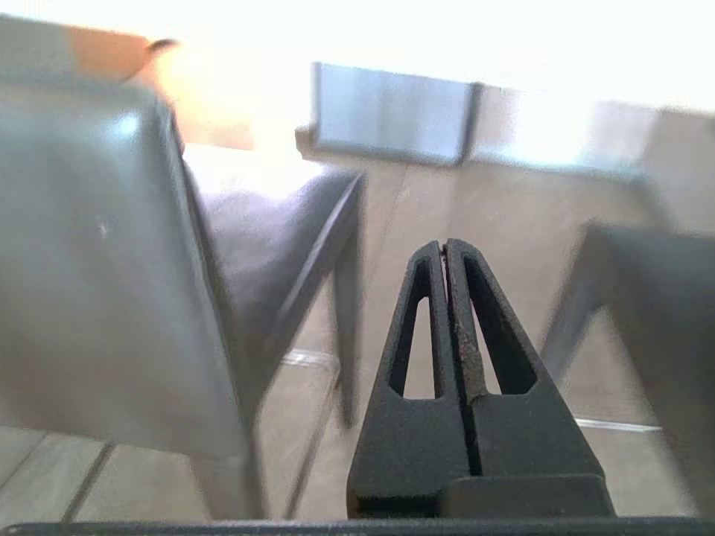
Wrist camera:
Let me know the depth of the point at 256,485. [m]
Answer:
0.426 meters.
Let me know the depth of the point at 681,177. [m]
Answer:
1.517 meters.
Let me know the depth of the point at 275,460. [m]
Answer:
0.944 meters.
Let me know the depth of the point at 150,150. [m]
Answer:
0.212 meters.
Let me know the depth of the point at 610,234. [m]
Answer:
0.561 meters.
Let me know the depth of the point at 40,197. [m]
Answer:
0.232 meters.
